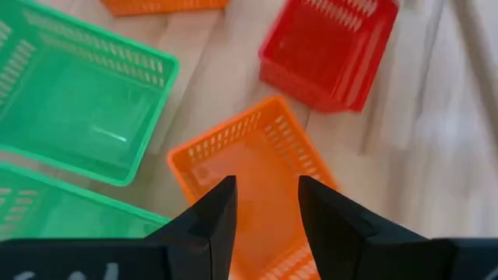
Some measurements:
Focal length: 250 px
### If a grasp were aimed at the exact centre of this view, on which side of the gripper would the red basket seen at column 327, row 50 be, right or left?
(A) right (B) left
(A)

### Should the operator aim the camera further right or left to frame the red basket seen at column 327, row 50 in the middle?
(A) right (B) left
(A)

